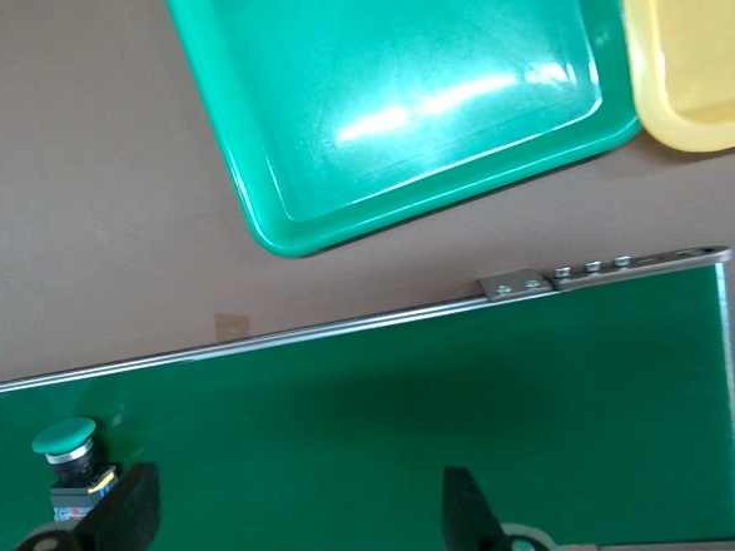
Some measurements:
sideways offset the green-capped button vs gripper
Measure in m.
Left by 0.173 m
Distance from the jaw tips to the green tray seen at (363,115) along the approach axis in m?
0.174 m
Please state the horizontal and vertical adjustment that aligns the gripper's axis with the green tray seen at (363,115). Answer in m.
Right by 0.030 m, up by 0.164 m
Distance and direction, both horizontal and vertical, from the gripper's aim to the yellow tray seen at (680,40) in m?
Right by 0.204 m, up by 0.193 m
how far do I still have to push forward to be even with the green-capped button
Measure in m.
0.157 m
